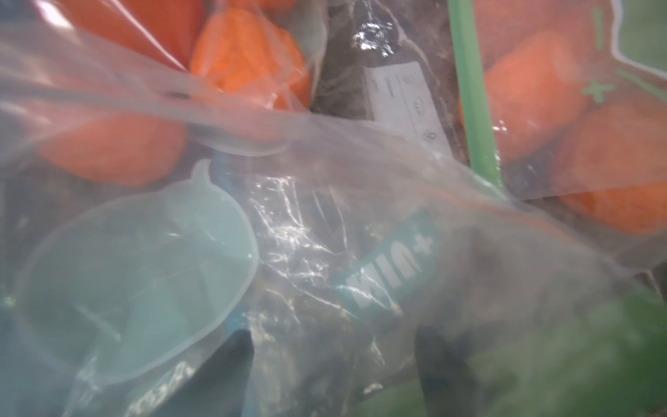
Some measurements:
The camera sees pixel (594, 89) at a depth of 106 mm.
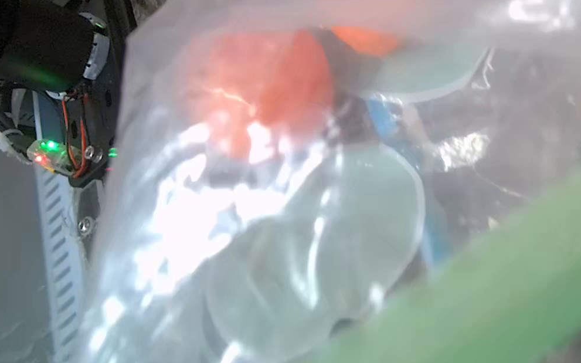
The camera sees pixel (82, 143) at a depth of 352 mm.
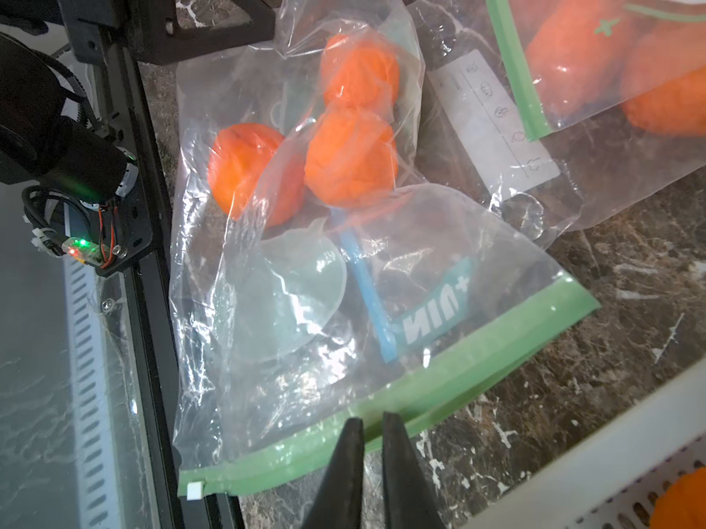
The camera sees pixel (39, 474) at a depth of 272 mm.
